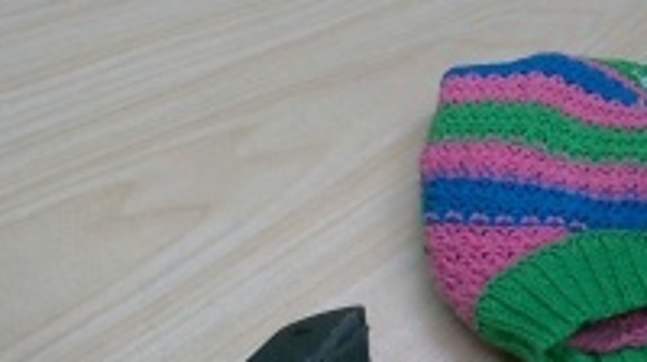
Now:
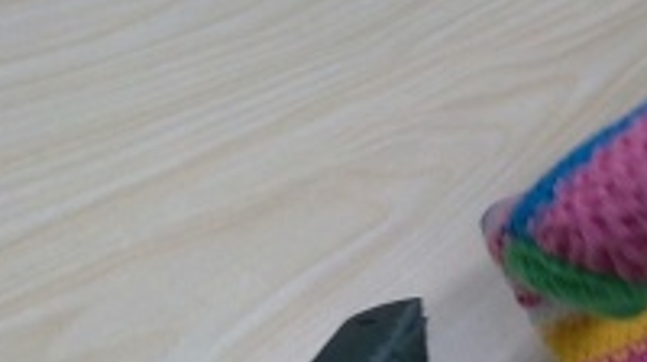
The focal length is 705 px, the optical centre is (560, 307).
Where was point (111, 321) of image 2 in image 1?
[280, 134]
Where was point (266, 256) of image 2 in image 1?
[396, 98]
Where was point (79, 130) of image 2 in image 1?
[249, 0]
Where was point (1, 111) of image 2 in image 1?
out of view
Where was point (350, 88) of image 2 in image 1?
out of view
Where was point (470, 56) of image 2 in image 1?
out of view
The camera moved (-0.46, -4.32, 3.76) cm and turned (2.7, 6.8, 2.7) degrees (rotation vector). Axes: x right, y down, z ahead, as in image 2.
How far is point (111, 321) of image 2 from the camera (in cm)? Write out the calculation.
Same point in image 1: (280, 134)
Lens distortion: small
Corrected for the turn = (280, 134) rotated by (-2.7, -6.8, -2.7) degrees = (174, 176)
Parallax in y = 176 - 321 = -145 px
Pixels from centre = 176 - 307 = -131 px
Depth = (focal length * move down - pixels from centre * move ahead) / parallax = (705 * (-4.32) - (-131) * 3.76) / (-145) = (-3045.6 - (-492.56)) / (-145) = -2553.04 / (-145) = 17.6 cm
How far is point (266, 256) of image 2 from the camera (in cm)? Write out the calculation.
Same point in image 1: (396, 98)
Lens distortion: small
Corrected for the turn = (396, 98) rotated by (-2.7, -6.8, -2.7) degrees = (298, 137)
Parallax in y = 137 - 256 = -119 px
Pixels from centre = 137 - 307 = -170 px
Depth = (focal length * move down - pixels from centre * move ahead) / parallax = (705 * (-4.32) - (-170) * 3.76) / (-119) = (-3045.6 - (-639.2)) / (-119) = -2406.4 / (-119) = 20.2 cm
